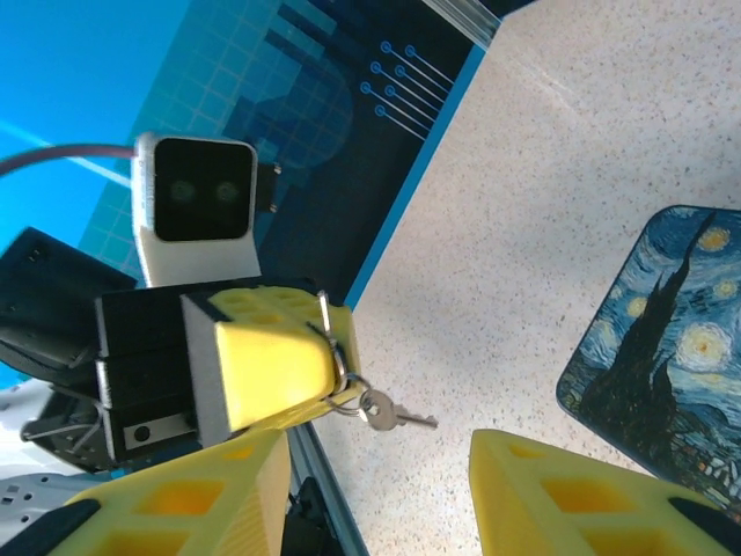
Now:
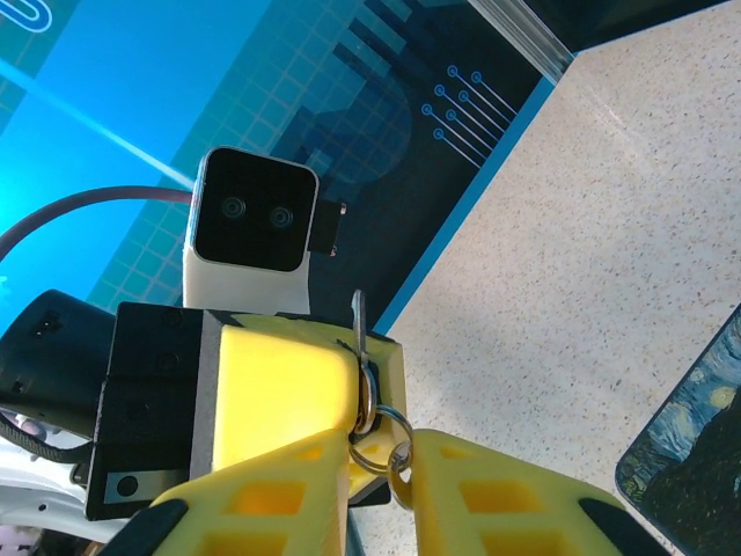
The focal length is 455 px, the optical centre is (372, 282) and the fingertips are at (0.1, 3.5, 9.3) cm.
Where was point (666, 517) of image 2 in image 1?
[598, 419]
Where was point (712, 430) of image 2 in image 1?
[631, 337]
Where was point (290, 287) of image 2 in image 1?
[240, 252]
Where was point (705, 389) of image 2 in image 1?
[623, 303]
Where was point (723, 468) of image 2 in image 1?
[640, 367]
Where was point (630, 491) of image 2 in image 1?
[569, 404]
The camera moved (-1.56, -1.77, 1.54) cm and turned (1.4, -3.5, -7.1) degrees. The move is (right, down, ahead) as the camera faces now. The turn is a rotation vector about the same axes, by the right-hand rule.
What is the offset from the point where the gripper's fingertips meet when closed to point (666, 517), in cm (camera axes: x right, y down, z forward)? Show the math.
In image 1: (598, 419)
Lens distortion: small
Corrected for the turn = (598, 419) rotated by (-1.4, 3.5, 7.1) degrees = (615, 466)
Shift in x = 615 - 666 = -51 px
Pixels from centre = 615 - 372 = 243 px
Depth = (focal length * move right - pixels from centre * move ahead) / shift = (455 * (-1.56) - 243 * 1.54) / (-51) = (-709.8 - 374.22) / (-51) = -1084.02 / (-51) = 21.3 cm
Right of the camera: about 14.0 cm
Down from the camera: about 11.2 cm
Offset = (right, down, depth) - fingertips = (14.0, 11.2, 21.3) - (0.1, 3.5, 9.3) = (13.9, 7.7, 12.0) cm
If I closed now, would that point be between the fingertips? no
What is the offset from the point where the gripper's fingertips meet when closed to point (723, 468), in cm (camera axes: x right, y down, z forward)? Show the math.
In image 1: (640, 367)
Lens distortion: small
Corrected for the turn = (640, 367) rotated by (-1.4, 3.5, 7.1) degrees = (666, 418)
Shift in x = 666 - 723 = -57 px
Pixels from centre = 666 - 372 = 294 px
Depth = (focal length * move right - pixels from centre * move ahead) / shift = (455 * (-1.56) - 294 * 1.54) / (-57) = (-709.8 - 452.76) / (-57) = -1162.56 / (-57) = 20.4 cm
Right of the camera: about 15.9 cm
Down from the camera: about 8.4 cm
Offset = (right, down, depth) - fingertips = (15.9, 8.4, 20.4) - (0.1, 3.5, 9.3) = (15.8, 4.9, 11.1) cm
If I closed now, would that point be between the fingertips? no
